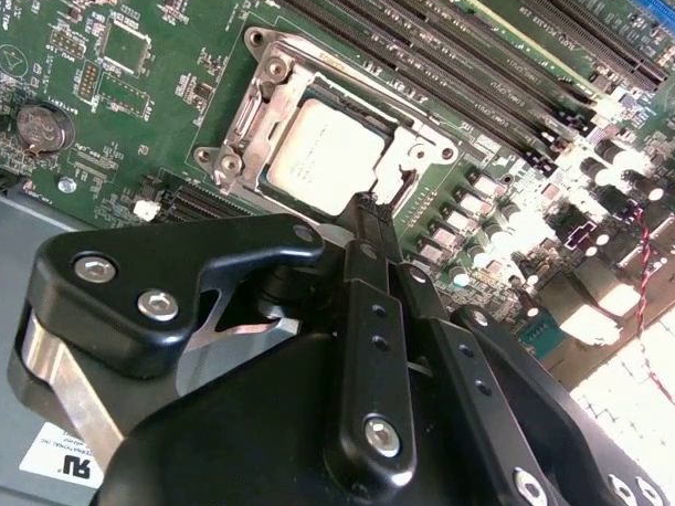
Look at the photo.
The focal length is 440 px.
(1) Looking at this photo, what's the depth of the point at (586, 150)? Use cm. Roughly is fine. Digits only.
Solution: 18
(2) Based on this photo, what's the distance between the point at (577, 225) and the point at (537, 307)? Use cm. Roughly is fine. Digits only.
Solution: 5
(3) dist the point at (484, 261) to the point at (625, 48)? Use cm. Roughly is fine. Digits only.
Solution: 10
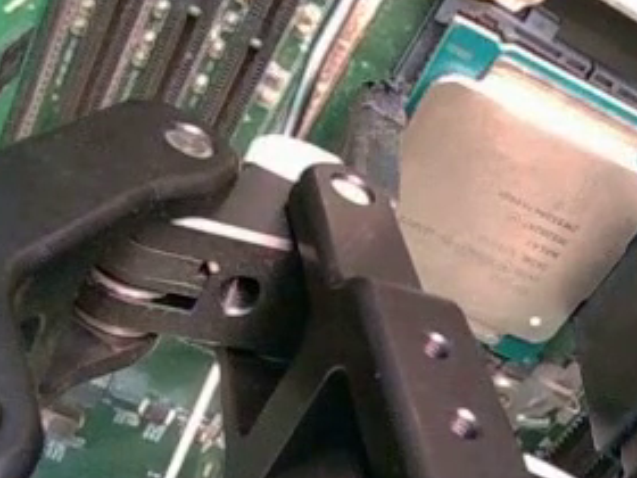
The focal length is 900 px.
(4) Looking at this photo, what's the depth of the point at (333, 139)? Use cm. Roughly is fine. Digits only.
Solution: 15
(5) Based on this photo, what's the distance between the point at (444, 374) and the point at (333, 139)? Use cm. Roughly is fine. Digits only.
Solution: 8
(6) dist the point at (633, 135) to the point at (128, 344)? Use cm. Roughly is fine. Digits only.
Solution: 8
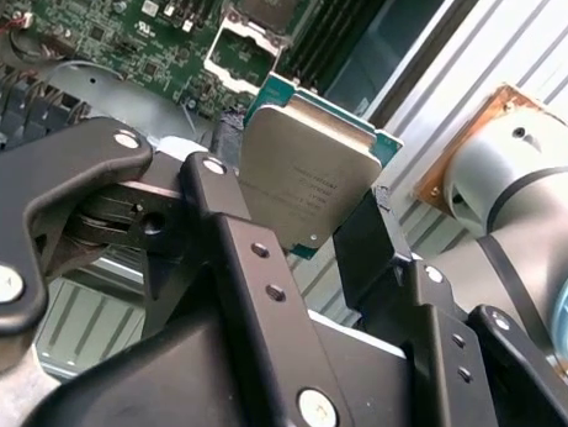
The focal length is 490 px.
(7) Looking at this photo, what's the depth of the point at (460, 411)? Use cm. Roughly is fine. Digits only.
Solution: 8
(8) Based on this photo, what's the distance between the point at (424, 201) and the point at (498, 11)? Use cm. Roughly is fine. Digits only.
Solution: 22
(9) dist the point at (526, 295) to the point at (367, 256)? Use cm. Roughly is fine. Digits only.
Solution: 31
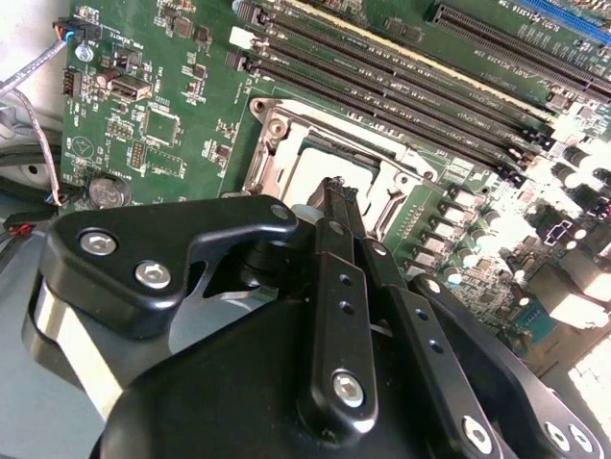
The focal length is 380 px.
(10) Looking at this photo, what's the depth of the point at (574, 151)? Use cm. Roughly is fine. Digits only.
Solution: 19
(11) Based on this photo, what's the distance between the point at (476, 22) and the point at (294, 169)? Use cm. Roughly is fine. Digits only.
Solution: 10
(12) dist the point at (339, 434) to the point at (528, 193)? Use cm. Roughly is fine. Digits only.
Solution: 19
